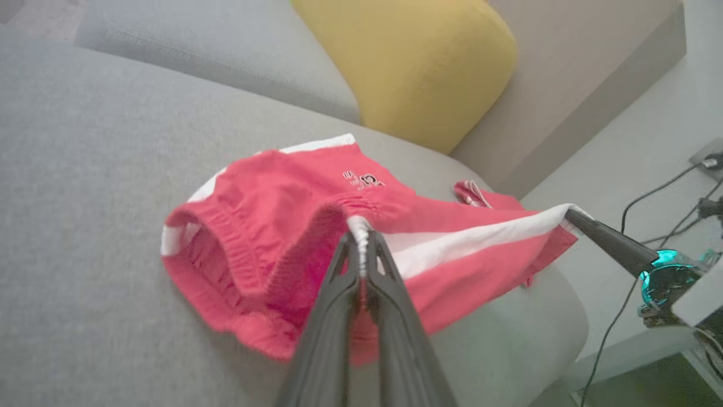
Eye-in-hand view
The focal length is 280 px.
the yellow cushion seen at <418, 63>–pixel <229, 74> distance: 42 centimetres.
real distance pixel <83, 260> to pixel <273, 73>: 53 centimetres.
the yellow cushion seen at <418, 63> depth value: 65 centimetres.
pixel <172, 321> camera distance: 17 centimetres.
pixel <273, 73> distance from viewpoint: 57 centimetres.
